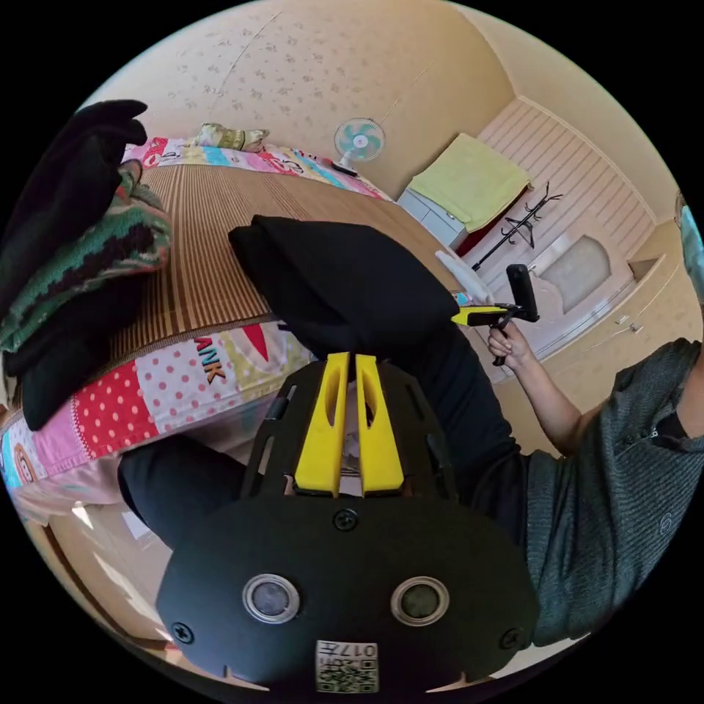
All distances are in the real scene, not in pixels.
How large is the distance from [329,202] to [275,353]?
3.038 ft

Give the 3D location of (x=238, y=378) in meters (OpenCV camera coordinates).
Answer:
(-0.185, 0.031, 0.300)

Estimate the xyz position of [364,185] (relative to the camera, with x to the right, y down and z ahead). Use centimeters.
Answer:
(9.0, -155.4, 146.6)

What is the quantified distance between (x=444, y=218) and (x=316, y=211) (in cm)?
231.8

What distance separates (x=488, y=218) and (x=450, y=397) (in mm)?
2705

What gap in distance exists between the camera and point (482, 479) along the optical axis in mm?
335

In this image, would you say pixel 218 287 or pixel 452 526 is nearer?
pixel 452 526

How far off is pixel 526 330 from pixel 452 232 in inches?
69.12

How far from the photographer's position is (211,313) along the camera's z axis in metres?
0.300

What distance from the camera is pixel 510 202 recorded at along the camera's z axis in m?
1.680

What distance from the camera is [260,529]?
0.043 metres

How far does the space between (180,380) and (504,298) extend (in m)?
3.452

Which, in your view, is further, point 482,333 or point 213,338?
point 482,333

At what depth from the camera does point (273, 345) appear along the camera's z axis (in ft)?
1.126

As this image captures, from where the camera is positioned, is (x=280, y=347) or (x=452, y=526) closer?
(x=452, y=526)

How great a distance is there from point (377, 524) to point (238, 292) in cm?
41.4

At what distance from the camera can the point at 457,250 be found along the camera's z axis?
98.74 inches

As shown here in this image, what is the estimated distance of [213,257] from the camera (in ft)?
1.169

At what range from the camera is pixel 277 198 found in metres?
0.663

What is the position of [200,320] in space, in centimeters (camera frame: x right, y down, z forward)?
(-25.5, -6.5, 28.4)

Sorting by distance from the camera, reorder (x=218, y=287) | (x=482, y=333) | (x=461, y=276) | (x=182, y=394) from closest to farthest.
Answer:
1. (x=182, y=394)
2. (x=218, y=287)
3. (x=461, y=276)
4. (x=482, y=333)

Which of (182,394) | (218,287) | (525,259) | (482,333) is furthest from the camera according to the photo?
(482,333)

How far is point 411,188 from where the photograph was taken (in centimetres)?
229.9
